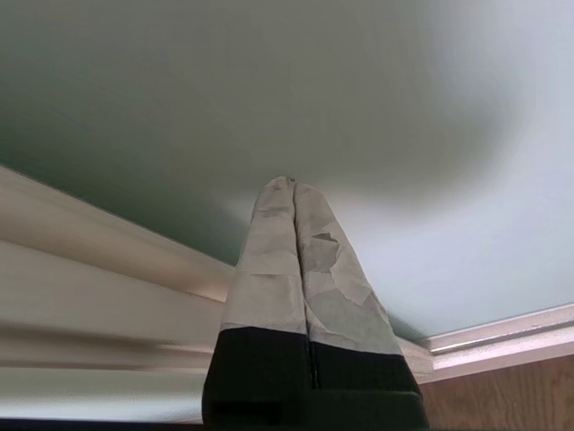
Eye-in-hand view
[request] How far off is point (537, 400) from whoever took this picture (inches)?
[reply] 22.8 in
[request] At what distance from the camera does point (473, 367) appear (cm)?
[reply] 57.3 cm
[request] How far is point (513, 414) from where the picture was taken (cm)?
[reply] 58.3 cm
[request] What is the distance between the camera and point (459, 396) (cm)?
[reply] 61.3 cm
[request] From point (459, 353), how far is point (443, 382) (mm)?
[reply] 73 mm
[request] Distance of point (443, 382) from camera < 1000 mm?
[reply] yes
